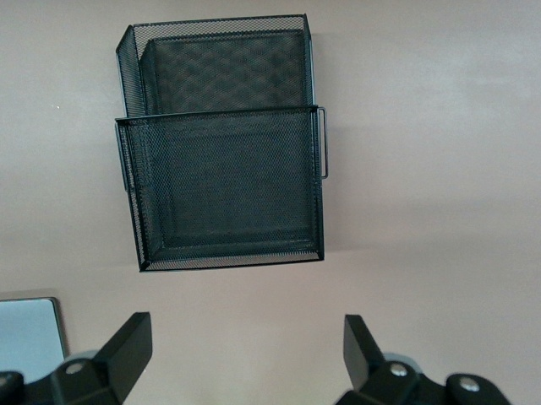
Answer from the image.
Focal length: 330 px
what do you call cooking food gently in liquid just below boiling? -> simmering
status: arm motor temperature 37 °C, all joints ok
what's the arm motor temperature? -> 37 °c
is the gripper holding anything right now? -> no, nothing
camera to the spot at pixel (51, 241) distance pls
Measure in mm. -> 580
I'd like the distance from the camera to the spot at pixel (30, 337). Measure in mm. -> 607
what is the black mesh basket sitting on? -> a pale, plain surface
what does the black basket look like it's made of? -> it looks like it's made of black metal mesh.
